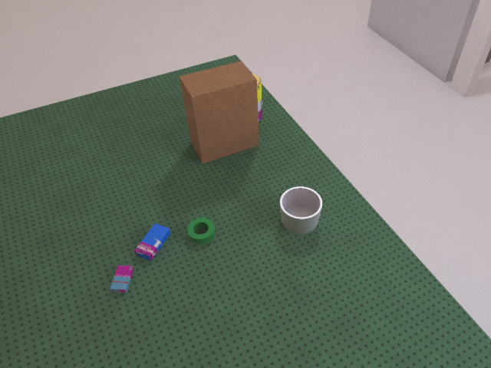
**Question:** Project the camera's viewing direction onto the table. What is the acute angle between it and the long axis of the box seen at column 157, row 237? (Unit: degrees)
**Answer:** about 28 degrees

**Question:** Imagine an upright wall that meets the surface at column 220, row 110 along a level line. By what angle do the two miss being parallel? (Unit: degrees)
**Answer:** about 0 degrees

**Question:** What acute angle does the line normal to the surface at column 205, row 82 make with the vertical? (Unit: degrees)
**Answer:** about 0 degrees

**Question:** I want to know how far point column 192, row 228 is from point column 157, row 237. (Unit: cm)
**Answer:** about 7 centimetres

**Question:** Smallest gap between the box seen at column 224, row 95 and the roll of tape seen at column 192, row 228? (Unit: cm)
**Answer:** about 18 centimetres

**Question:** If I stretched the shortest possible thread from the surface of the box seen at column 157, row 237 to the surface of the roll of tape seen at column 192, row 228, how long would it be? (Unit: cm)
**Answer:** about 4 centimetres

